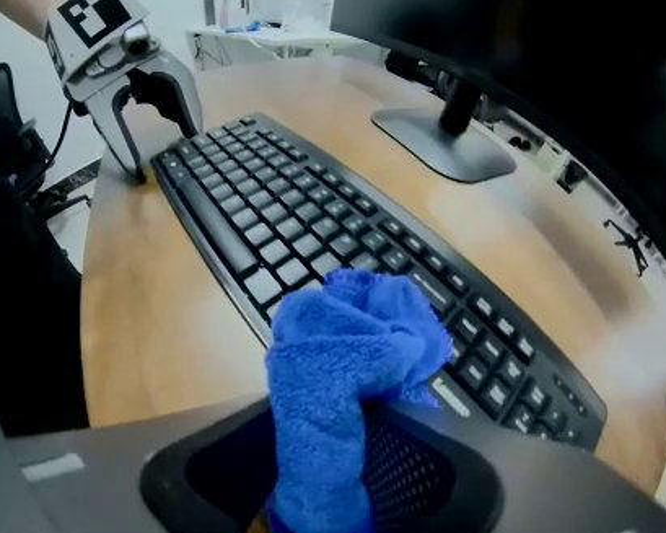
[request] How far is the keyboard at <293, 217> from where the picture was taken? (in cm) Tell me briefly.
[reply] Roughly 17.3cm.
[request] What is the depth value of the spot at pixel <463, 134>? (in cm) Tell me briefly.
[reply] Maybe 32.7cm.
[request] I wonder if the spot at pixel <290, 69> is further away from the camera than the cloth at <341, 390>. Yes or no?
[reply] Yes
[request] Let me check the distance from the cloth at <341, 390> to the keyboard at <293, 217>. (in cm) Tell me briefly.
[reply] Somewhere around 12.4cm.
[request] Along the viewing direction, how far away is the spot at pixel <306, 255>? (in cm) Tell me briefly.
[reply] Roughly 15.3cm from the viewpoint.
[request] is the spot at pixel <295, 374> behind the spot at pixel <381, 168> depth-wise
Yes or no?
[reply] No
